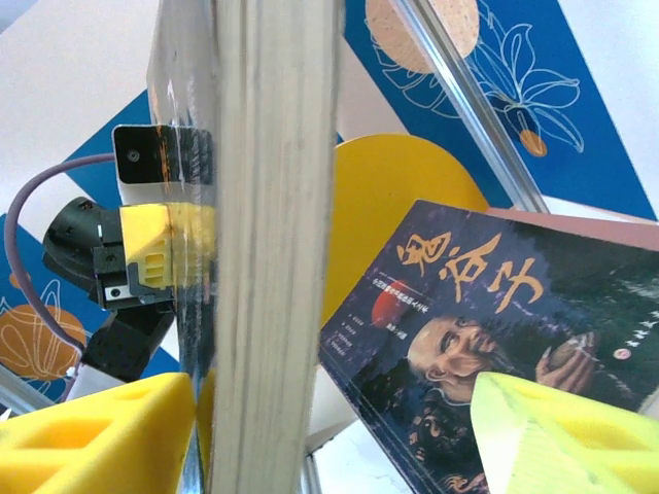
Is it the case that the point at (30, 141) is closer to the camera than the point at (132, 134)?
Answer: No.
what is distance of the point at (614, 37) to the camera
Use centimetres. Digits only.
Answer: 44.0
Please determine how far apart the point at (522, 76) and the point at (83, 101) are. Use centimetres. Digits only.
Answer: 70.3
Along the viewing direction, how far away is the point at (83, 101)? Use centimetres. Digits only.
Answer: 66.2
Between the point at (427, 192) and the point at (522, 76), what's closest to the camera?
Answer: point at (427, 192)
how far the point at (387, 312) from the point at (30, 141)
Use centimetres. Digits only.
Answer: 69.9
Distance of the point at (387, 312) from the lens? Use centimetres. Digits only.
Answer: 27.3
